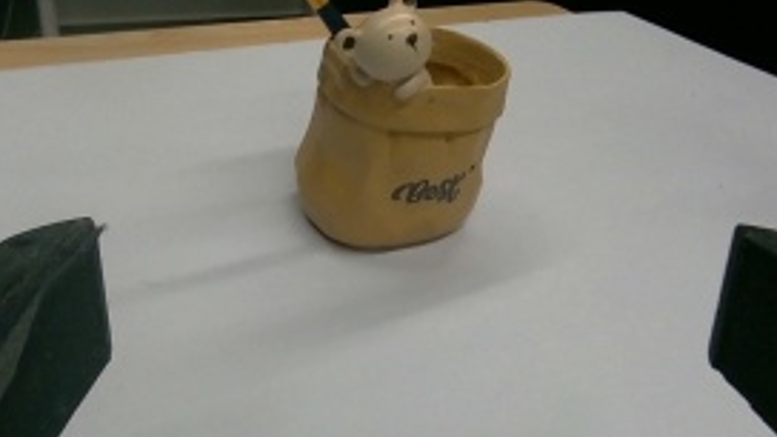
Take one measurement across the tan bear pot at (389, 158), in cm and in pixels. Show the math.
Physical size ≈ 7.2 cm
Edge pixels: (312, 115), (481, 159)
Apparent size = sqrt((481 - 312)^2 + (159 - 115)^2) = 175 px
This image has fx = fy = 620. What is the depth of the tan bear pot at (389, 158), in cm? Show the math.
Distance from the camera = focal length * physical size / apparent size = 620 * 7.2 / 175 = 25.5 cm
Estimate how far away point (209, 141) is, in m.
0.327
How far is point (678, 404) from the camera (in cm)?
21.9
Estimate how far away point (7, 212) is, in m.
0.260
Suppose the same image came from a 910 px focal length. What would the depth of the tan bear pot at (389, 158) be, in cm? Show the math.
Distance from the camera = focal length * physical size / apparent size = 910 * 7.2 / 175 = 37.4 cm
